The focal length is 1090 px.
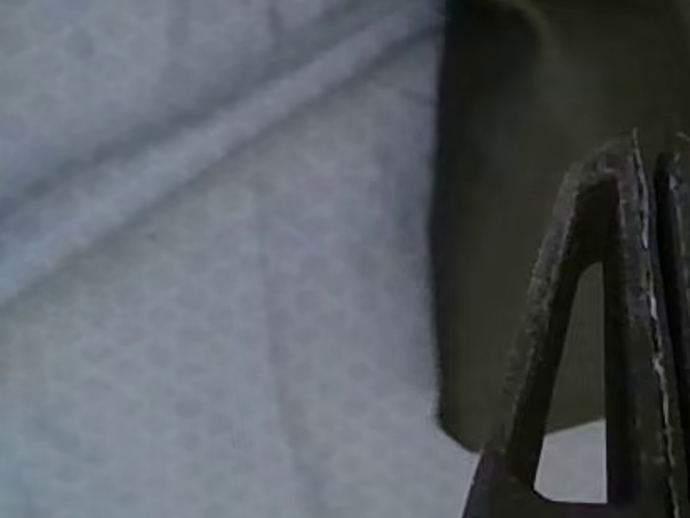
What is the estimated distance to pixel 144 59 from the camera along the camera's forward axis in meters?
0.24

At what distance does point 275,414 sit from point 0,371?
2.36 inches

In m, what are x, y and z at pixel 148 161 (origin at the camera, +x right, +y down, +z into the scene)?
(-0.040, -0.021, 0.243)

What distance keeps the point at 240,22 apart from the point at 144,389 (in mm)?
84

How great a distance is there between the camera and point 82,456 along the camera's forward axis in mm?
260

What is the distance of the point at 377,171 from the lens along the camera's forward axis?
0.830 feet

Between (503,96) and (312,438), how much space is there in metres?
0.10

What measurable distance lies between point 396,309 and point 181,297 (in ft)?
0.16

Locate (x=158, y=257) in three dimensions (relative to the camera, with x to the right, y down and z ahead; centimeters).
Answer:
(-3.9, -0.1, 24.9)

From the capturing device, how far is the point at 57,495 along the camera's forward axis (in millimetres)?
263

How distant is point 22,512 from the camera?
26.3 centimetres

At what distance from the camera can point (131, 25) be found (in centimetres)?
23.8

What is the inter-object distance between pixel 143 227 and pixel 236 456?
0.199 ft

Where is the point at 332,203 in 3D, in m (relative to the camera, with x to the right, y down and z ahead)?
(-0.002, -0.013, 0.253)

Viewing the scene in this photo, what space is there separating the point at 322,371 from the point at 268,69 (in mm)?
72

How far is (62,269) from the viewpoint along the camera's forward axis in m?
0.25

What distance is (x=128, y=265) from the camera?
248 millimetres

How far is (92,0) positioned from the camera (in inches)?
9.26
